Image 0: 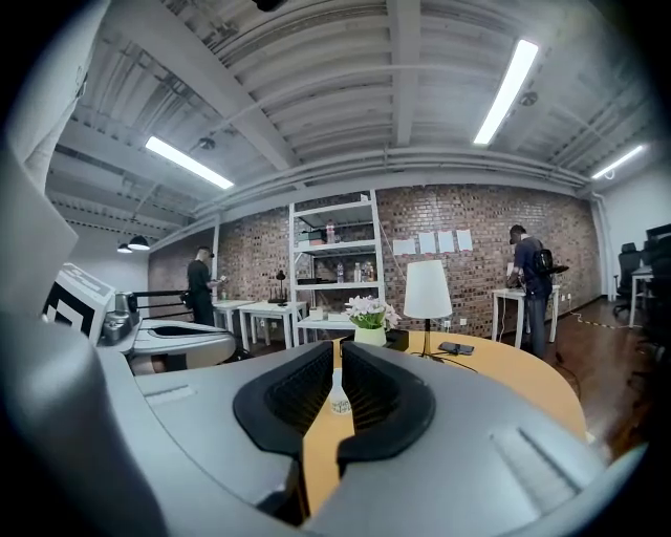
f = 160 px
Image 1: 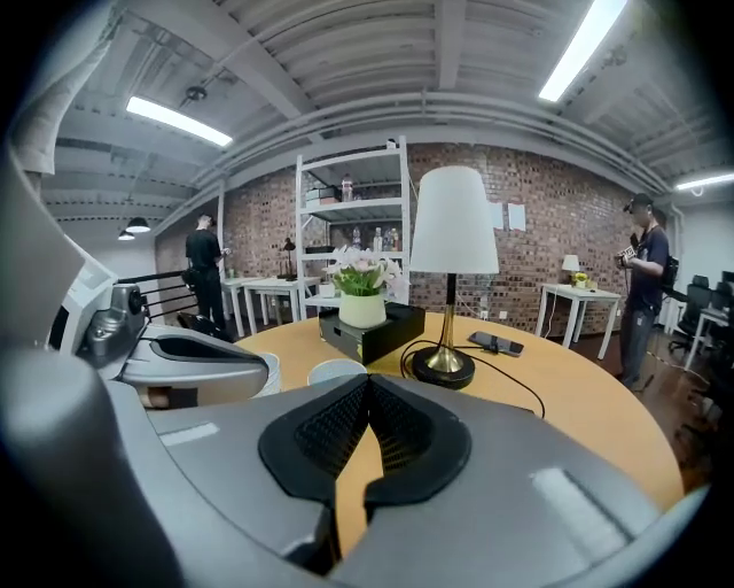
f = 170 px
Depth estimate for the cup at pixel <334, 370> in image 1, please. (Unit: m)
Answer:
0.23
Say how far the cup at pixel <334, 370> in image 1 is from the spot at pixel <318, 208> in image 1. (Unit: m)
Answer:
1.42
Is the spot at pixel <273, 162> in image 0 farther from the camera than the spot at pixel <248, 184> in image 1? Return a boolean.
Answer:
False
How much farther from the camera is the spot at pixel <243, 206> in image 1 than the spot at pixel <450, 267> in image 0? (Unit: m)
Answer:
0.42
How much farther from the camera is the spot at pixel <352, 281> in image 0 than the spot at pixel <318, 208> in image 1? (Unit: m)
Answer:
0.79
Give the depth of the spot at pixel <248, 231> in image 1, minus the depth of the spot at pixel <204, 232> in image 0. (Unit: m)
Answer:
-0.69
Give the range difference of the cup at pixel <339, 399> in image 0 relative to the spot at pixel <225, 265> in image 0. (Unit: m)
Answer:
-2.44
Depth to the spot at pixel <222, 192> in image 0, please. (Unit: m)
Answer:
2.43
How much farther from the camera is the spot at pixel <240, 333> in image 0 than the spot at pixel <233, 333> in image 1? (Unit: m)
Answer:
0.50
